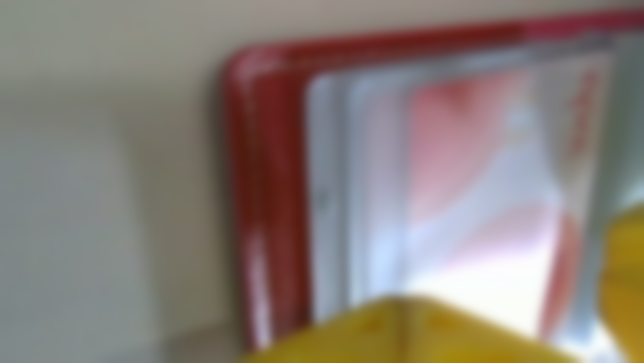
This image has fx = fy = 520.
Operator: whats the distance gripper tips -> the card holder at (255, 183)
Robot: roughly 0.038 m
